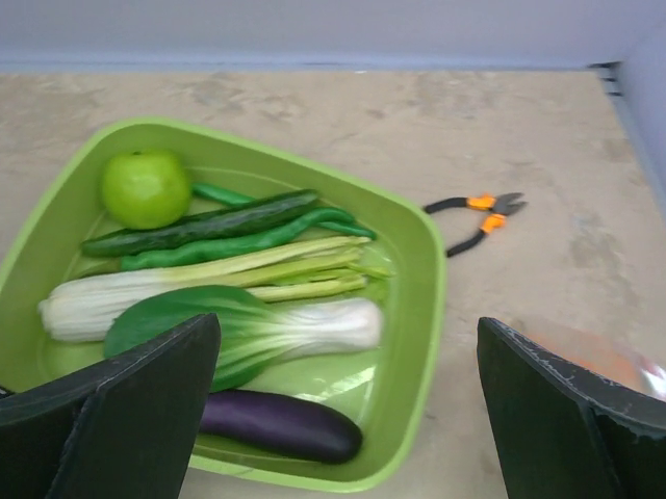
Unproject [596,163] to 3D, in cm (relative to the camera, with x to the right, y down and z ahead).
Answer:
(38.8, -12.6, 62.8)

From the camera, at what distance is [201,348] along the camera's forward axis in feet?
0.442

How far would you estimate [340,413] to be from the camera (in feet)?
1.382

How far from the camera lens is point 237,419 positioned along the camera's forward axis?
388 millimetres

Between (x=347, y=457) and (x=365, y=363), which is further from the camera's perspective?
(x=365, y=363)

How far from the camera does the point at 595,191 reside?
0.609 meters

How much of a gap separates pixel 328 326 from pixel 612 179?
1.626ft

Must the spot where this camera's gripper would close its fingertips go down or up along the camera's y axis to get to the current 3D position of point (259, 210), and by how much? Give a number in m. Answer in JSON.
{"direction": "up", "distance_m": 0.065}

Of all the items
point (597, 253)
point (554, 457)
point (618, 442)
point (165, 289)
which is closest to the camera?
point (618, 442)

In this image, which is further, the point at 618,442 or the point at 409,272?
the point at 409,272

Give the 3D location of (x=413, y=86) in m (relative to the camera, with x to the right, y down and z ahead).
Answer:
(0.113, -0.226, 0.615)

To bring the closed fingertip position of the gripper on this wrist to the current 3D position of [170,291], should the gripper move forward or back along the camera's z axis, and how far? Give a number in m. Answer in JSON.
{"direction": "forward", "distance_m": 0.240}

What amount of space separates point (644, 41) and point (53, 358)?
90.1 centimetres

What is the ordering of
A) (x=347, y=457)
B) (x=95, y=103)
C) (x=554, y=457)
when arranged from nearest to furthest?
1. (x=554, y=457)
2. (x=347, y=457)
3. (x=95, y=103)

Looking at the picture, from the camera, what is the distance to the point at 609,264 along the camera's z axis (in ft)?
1.865

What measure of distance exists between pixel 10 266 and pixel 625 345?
0.646 metres

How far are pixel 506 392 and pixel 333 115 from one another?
1.662 feet

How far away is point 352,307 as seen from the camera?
0.428m

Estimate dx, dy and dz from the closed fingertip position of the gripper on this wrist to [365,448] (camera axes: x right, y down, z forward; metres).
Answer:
(0.025, 0.155, 0.255)

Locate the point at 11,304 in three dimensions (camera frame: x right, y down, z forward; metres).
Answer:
(-0.252, 0.043, 0.372)

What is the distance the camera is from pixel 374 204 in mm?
465

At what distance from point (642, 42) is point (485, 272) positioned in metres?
0.503

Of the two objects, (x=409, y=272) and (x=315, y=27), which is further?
(x=315, y=27)

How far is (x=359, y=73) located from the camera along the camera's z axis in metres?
0.605

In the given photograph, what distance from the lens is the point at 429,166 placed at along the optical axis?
571mm

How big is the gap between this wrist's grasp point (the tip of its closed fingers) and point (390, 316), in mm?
344

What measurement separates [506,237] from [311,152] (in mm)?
266
